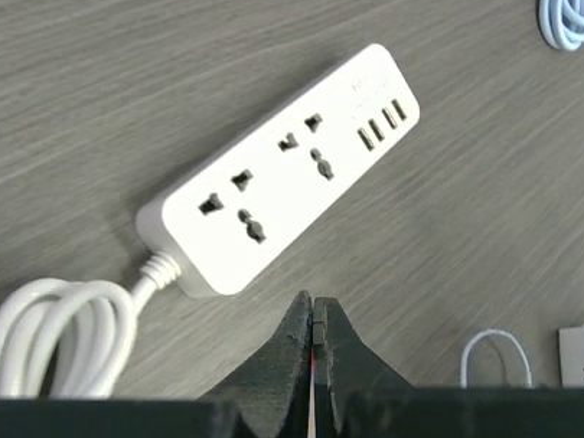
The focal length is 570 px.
The distance between the lens and pixel [267, 287] is 27.9cm.
From the look of it, pixel [503, 186] is 39.0cm from the camera.
Measured from the camera, the farther of pixel [476, 293] and pixel [392, 418] is pixel [476, 293].
Along the camera's viewing axis, pixel [466, 190] is 36.7cm out.
The depth of pixel [13, 39] is 23.2cm.
Looking through the camera, pixel [22, 30] is about 23.4cm away.
